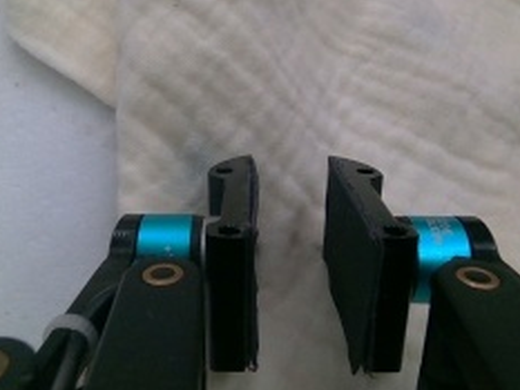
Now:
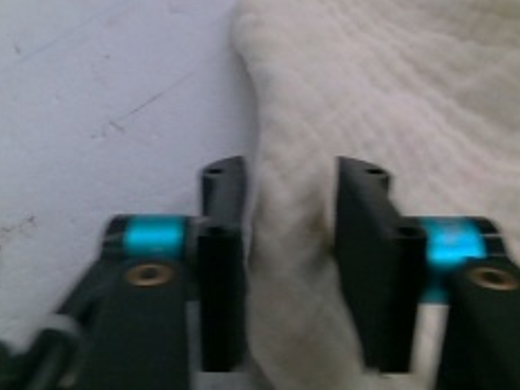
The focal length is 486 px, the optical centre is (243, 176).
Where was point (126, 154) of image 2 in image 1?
out of view
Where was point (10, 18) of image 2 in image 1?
out of view
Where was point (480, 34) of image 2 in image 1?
out of view
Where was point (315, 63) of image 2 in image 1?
out of view
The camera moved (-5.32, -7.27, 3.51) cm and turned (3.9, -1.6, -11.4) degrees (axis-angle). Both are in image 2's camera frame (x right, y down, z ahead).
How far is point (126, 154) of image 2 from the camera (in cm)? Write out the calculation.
Same point in image 1: out of view, so can't triangulate
Depth by eye ≈ 12.5 cm
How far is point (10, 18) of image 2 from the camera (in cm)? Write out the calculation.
Same point in image 1: out of view, so can't triangulate
Depth by eye ≈ 14.4 cm
